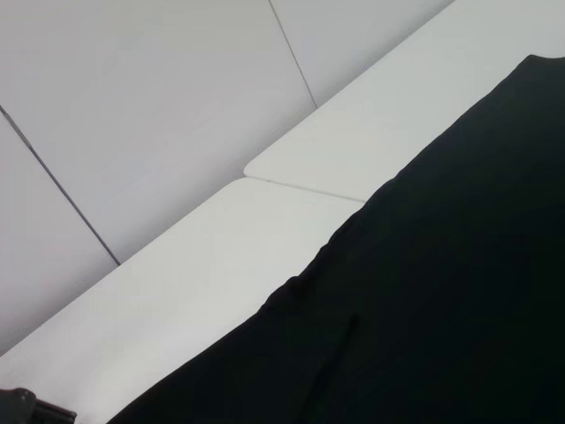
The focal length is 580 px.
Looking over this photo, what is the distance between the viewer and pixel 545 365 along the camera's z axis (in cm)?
35.2

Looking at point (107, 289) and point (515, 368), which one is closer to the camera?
point (515, 368)

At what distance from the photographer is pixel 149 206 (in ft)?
2.647

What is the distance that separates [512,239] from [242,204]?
0.367 m

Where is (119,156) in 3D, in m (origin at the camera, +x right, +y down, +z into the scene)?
(-0.215, -0.072, 0.771)

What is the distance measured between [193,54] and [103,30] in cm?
12.1

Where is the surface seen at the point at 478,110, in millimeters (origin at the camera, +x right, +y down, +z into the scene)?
(220, -114, 655)

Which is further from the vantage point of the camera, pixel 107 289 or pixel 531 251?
pixel 107 289

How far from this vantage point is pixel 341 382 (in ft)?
1.355

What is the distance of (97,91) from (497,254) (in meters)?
0.526

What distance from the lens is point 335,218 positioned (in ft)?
1.988

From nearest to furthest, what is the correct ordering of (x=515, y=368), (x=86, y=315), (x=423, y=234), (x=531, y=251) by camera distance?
(x=515, y=368), (x=531, y=251), (x=423, y=234), (x=86, y=315)

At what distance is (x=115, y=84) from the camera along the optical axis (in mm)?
748

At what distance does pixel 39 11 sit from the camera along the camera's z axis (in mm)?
685

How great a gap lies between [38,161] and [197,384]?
389 millimetres

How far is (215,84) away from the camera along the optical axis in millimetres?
823

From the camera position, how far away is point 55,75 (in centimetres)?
70.9

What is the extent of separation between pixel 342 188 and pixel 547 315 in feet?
1.004

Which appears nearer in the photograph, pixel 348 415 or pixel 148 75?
pixel 348 415

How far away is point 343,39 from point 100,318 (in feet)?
1.847

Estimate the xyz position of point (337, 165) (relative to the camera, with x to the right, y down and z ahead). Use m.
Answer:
(0.067, -0.057, 0.705)

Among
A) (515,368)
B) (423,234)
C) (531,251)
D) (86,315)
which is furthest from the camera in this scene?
(86,315)

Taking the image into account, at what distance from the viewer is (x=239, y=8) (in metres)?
0.818
